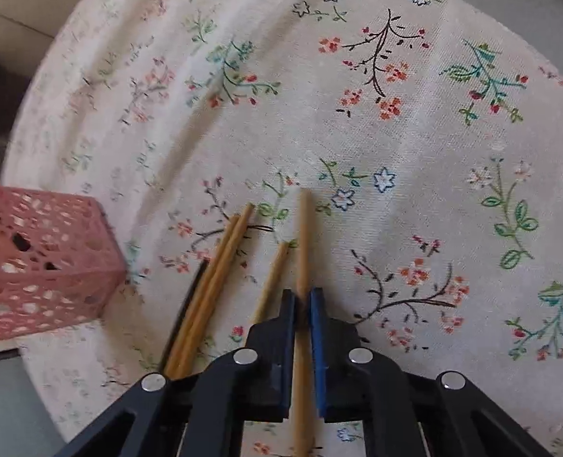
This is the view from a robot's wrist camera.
the surface at (215, 379) to the wooden chopstick seen at (304, 241) straight line - 3 inches
relative depth the surface at (87, 237) wrt the wooden chopstick seen at (304, 241) - 2 inches
depth at the surface at (215, 260) - 5 inches
which nearer the surface at (336, 370) vs the surface at (428, 198) - the surface at (336, 370)
lens-to-surface at (297, 3) distance - 5 inches
